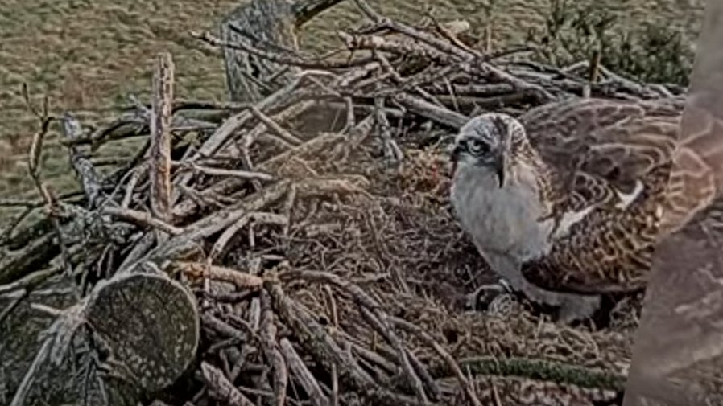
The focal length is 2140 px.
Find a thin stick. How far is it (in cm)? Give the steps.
Pixel: (161, 137)
Endpoints: (161, 219), (163, 52)
Apparent span = √((163 − 161)² + (219 − 52)²) = 167 px
Actual span ≈ 23.7 cm
Distance = focal length × actual span ÷ apparent span = 2140 × 23.7 ÷ 167 = 303.7 cm
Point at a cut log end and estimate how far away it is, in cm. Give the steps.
Pixel: (146, 326)
Endpoints: (113, 280), (180, 374)
Apparent span = √((180 − 113)² + (374 − 280)²) = 115 px
Actual span ≈ 15.1 cm
Distance = focal length × actual span ÷ apparent span = 2140 × 15.1 ÷ 115 = 281.0 cm
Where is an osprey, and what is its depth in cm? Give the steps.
Pixel: (571, 195)
Endpoints: (460, 222), (696, 174)
Apparent span = √((696 − 460)² + (222 − 174)²) = 241 px
Actual span ≈ 30.6 cm
Distance = focal length × actual span ÷ apparent span = 2140 × 30.6 ÷ 241 = 271.7 cm
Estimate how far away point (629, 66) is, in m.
3.286
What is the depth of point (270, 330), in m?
2.747
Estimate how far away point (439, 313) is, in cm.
279.6
